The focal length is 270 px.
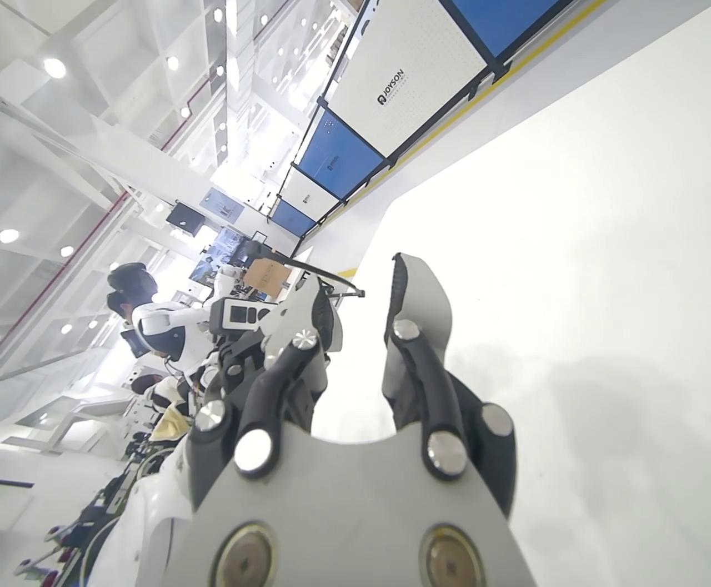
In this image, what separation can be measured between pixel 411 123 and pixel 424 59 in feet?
1.717

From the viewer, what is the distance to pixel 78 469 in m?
3.380

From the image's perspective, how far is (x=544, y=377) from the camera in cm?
20.0

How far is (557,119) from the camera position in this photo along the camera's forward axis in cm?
33.2

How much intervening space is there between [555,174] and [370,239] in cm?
210.1

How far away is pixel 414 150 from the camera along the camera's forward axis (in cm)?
258.4

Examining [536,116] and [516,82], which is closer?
[536,116]

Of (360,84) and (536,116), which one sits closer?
(536,116)

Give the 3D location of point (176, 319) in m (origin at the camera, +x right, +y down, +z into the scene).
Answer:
(-0.997, 0.212, 1.344)

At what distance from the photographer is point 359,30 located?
2059 mm

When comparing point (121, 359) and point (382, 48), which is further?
point (121, 359)

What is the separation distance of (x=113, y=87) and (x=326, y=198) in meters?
3.517

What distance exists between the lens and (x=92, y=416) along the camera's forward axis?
157.23 inches

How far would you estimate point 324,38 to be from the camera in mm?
4498

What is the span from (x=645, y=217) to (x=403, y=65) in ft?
8.500

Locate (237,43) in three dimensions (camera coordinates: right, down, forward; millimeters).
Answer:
(-2062, -3978, 4140)

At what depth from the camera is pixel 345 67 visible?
231.6 centimetres
